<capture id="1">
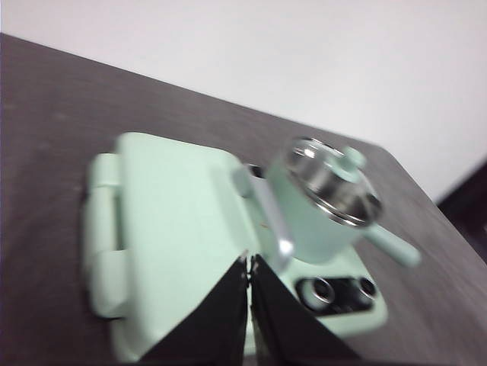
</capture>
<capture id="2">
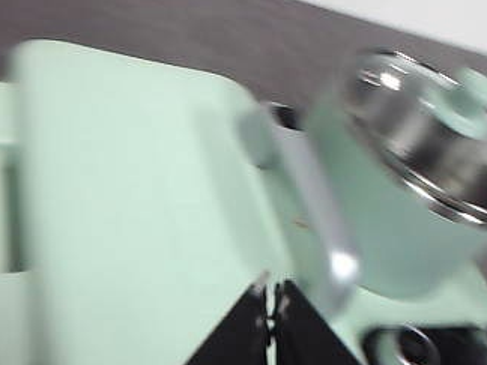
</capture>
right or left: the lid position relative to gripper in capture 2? right
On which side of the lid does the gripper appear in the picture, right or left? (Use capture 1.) left
